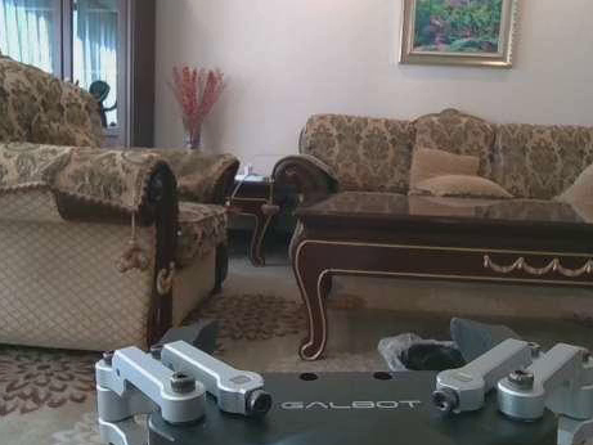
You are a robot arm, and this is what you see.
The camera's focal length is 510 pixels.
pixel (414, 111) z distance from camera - 364.1 centimetres
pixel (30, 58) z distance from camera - 339.8 centimetres
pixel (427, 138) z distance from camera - 338.7 centimetres
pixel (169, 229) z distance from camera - 163.7 centimetres
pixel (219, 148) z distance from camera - 375.6 centimetres
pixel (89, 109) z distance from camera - 231.4 centimetres
